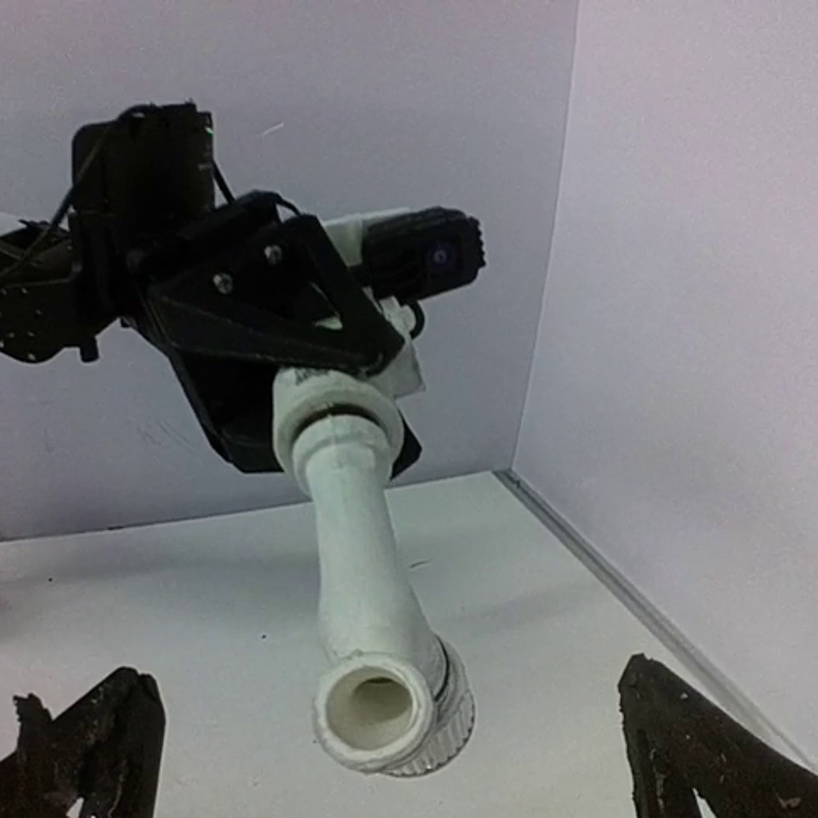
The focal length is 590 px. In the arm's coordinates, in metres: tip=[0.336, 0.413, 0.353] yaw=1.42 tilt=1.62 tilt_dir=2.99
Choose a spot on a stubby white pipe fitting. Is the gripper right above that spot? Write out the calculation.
Stubby white pipe fitting: at (392, 714)
Where the gripper would land: (393, 734)
Error right in the picture: about -0.001 m
Error up in the picture: about 0.004 m
Picture right, in the arm's axes = (cos(yaw), sin(yaw)) = (cos(1.42), sin(1.42)) = (0.150, 0.989)
Picture up, in the arm's axes = (-sin(yaw), cos(yaw)) = (-0.989, 0.150)
Move = error right * picture right + error up * picture up = -0.001 * (0.150, 0.989) + 0.004 * (-0.989, 0.150) = (-0.004, 0.000) m
New position = tip + move = (0.336, 0.413) + (-0.004, 0.000) = (0.332, 0.413) m
Distance to move = sqrt((-0.004)^2 + 0.000^2) = 0.004 m
Lined up (within 0.02 m)? 0.004 < 0.02, so yes
